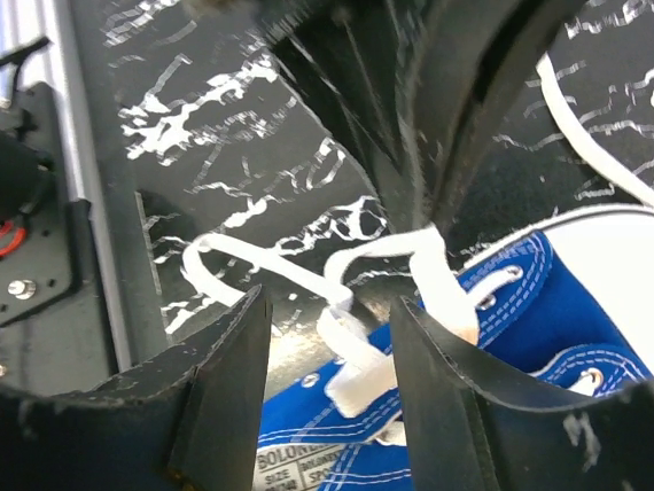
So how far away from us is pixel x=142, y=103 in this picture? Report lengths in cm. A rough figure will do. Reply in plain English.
The estimated depth of pixel x=142, y=103 from the camera is 35 cm.
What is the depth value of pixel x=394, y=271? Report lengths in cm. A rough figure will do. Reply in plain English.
The distance from the camera to pixel x=394, y=271 is 24 cm.
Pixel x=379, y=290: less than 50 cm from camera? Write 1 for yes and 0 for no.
1
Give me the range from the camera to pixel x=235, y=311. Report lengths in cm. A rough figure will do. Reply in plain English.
Looking through the camera, pixel x=235, y=311 is about 13 cm away.
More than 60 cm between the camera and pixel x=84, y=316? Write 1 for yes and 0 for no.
0
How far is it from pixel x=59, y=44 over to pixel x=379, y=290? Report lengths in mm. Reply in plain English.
The vector from pixel x=59, y=44 to pixel x=379, y=290 has a length of 371 mm.
